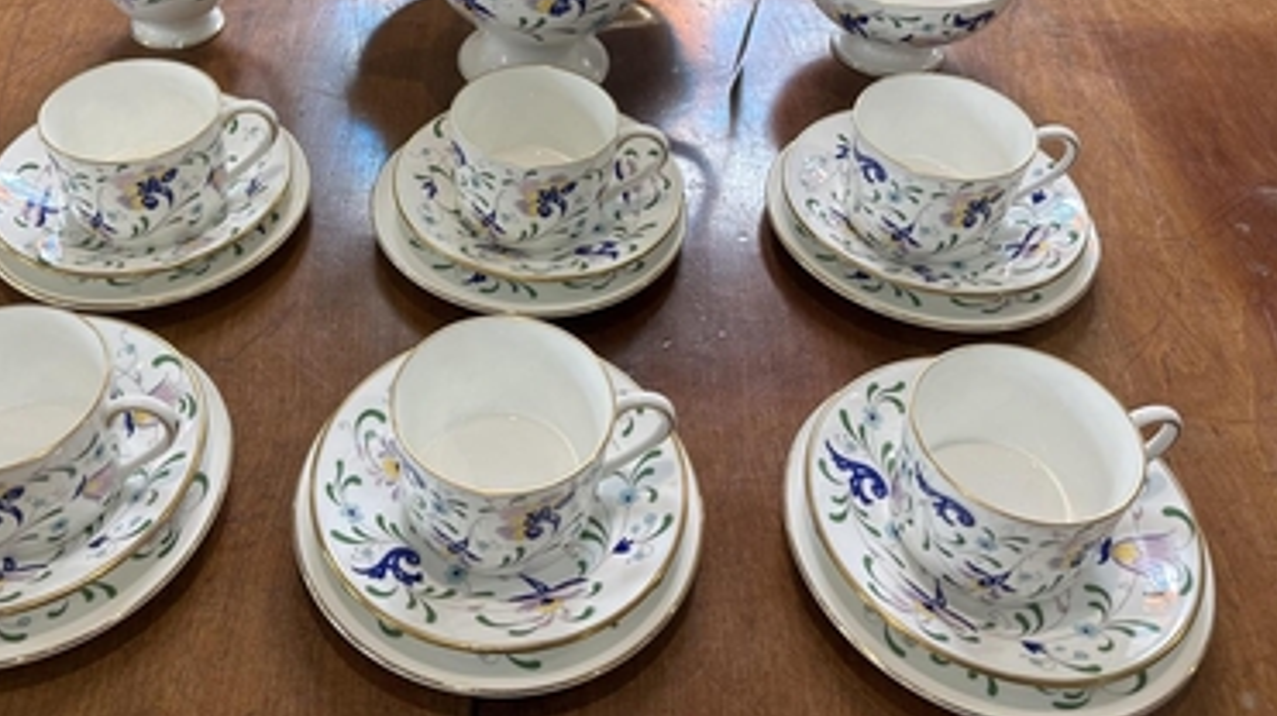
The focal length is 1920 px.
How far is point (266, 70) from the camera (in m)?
1.054
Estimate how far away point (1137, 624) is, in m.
0.746
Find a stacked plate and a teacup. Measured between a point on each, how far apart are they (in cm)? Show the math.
Stacked plate: at (1013, 641), depth ≈ 74.3 cm
Teacup: at (15, 425), depth ≈ 80.5 cm
Offset in the image plane ≈ 41.0 cm
Depth offset = 80.5 − 74.3 = 6.2 cm
Distance = √(offset in the image plane² + depth offset²) = √(41.0² + 6.2²) = 41.5 cm
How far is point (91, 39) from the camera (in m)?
1.072
